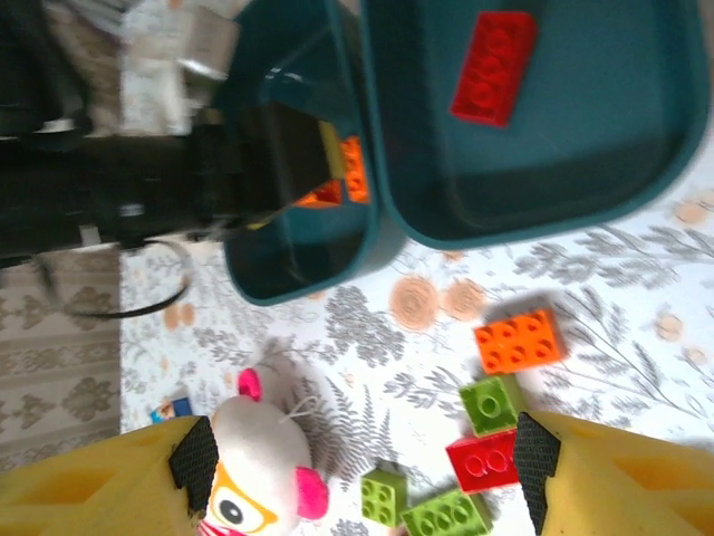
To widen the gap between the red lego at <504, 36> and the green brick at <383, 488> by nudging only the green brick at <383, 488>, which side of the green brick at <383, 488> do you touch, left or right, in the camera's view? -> right
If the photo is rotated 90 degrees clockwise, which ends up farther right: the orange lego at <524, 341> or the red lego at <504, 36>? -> the red lego
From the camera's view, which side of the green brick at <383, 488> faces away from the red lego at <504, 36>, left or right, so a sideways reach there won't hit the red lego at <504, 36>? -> left
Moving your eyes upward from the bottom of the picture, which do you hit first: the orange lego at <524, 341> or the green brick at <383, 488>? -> the green brick
